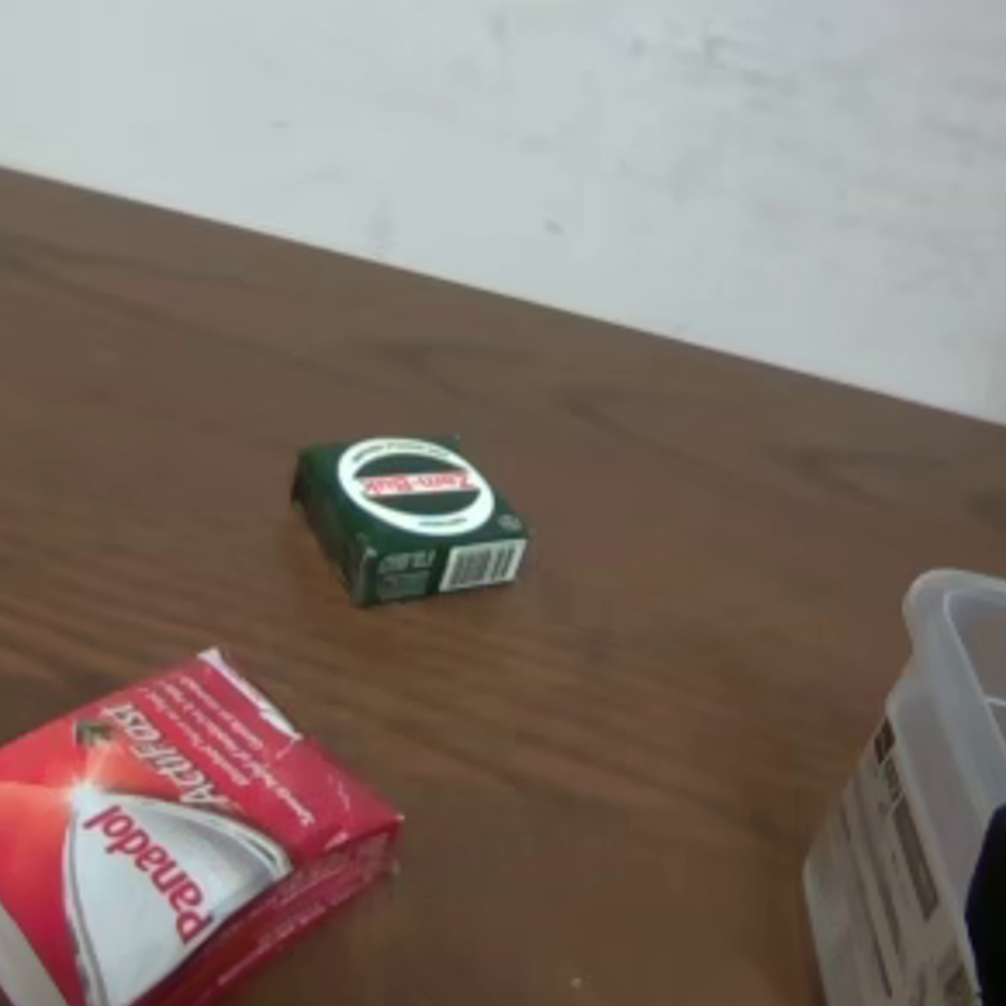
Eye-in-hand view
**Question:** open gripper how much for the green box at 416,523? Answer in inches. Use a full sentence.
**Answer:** A grasp on the green box at 416,523 requires a jaw opening of about 2.6 in.

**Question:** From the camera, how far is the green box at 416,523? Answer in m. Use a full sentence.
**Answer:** Looking through the camera, the green box at 416,523 is about 0.375 m away.

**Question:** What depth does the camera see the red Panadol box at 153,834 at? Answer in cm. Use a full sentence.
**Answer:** Along the camera's viewing axis, the red Panadol box at 153,834 is 24.1 cm out.

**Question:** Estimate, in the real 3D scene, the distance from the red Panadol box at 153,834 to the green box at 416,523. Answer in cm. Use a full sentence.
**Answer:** The direct distance between the red Panadol box at 153,834 and the green box at 416,523 works out to 15.8 cm.

